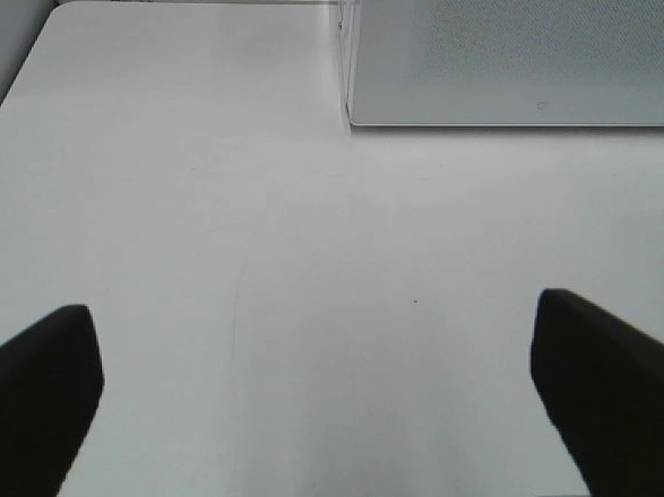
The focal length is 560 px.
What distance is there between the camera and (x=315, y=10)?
68.1 centimetres

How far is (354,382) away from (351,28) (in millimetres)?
297

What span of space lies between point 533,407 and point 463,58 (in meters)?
0.284

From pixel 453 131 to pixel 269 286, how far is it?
25.2 cm

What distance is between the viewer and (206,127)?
0.543m

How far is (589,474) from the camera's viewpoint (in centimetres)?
10.7

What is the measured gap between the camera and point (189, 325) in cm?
41.0

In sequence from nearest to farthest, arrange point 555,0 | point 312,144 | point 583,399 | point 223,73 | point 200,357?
point 583,399 < point 200,357 < point 555,0 < point 312,144 < point 223,73

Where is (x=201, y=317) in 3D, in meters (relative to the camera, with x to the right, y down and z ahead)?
(-0.096, 0.051, 0.414)

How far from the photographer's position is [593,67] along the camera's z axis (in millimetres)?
486

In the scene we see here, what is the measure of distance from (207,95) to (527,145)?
12.83 inches

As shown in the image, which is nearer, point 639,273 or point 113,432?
point 113,432

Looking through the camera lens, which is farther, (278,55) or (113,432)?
(278,55)

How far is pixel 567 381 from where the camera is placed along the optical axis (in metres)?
0.112

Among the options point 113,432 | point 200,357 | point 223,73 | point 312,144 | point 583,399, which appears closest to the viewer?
point 583,399

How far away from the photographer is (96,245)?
1.477 feet

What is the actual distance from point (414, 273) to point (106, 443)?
0.248 meters

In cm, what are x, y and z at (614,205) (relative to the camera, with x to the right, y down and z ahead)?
(24.8, -3.9, 50.0)

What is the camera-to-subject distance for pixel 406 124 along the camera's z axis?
0.533 metres

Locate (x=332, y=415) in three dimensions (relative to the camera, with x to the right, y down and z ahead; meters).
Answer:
(0.000, 0.109, 0.375)

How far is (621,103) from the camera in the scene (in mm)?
519

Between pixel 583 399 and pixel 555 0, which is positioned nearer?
pixel 583 399

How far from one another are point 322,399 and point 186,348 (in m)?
0.103
